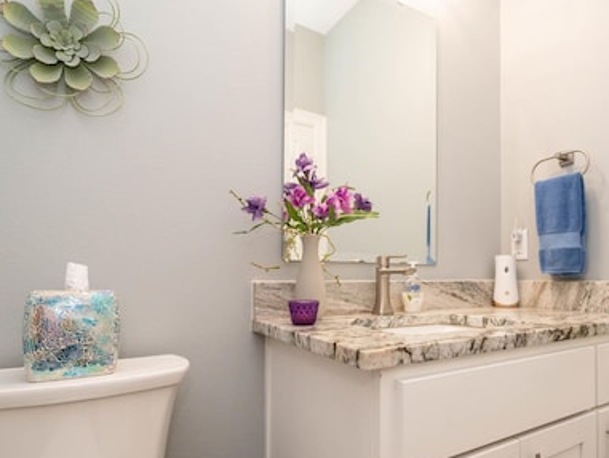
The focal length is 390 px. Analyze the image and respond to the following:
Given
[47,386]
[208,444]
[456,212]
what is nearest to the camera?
[47,386]

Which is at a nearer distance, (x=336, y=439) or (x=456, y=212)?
(x=336, y=439)

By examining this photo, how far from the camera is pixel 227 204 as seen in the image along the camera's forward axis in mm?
1110

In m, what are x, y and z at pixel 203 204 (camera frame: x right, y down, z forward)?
(-0.25, -0.06, 1.09)

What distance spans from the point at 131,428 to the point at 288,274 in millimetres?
534

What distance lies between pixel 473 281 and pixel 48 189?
133 cm

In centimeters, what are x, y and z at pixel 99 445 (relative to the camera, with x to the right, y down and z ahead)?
(-37, 41, 76)

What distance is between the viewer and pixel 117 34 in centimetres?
102

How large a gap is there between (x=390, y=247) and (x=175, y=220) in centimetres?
69

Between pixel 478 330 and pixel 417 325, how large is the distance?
0.19 meters

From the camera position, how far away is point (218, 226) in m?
1.09

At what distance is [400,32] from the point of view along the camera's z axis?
4.75 feet

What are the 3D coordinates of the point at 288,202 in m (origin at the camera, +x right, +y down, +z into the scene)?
(-0.03, -0.06, 1.08)

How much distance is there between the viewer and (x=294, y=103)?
47.9 inches

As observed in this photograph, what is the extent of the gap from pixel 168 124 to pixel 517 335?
3.16 feet

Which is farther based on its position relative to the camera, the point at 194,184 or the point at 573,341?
the point at 194,184

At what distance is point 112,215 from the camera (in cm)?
100

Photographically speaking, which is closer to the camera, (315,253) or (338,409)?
(338,409)

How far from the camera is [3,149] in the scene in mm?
946

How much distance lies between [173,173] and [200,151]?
9 centimetres

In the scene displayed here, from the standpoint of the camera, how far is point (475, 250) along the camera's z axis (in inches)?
58.1

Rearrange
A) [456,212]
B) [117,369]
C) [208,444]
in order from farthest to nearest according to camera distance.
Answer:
1. [456,212]
2. [208,444]
3. [117,369]

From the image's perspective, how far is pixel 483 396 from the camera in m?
0.70
